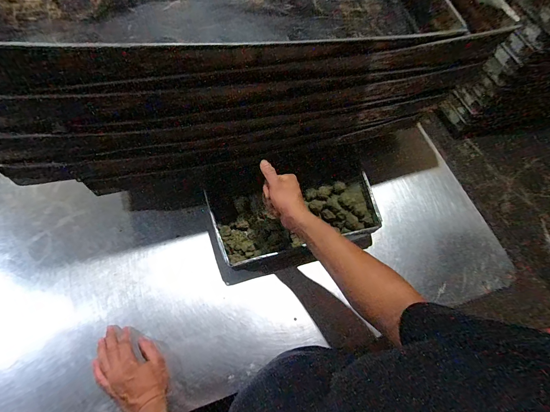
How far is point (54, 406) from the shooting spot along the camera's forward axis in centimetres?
54.3

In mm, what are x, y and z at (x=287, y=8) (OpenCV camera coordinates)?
(24, -368, 536)

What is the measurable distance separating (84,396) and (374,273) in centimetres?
58.2

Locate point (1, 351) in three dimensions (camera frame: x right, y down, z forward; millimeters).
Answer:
(-532, 284, 567)

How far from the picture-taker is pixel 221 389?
1.823 feet

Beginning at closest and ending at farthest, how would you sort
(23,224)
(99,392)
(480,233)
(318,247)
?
(318,247) < (99,392) < (23,224) < (480,233)

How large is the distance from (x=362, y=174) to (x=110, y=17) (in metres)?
0.568

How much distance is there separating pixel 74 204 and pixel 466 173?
94.9 cm

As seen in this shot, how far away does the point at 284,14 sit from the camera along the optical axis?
0.529 m

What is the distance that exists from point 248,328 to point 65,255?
429mm

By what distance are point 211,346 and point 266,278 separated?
17.5 cm

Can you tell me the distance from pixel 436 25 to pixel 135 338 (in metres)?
0.860

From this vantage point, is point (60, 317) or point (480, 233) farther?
point (480, 233)

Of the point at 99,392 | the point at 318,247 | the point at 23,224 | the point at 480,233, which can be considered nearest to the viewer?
the point at 318,247

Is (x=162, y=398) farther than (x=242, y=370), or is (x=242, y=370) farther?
(x=242, y=370)

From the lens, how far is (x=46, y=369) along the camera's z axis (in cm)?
55.9

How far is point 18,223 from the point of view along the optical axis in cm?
65.9

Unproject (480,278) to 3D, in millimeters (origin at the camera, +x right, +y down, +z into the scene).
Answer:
(481, 169, 673)

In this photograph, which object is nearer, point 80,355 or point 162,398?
point 162,398

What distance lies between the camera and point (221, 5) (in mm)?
511

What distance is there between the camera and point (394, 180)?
0.757m

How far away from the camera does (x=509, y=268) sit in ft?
2.213

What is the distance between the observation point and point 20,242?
2.099 feet
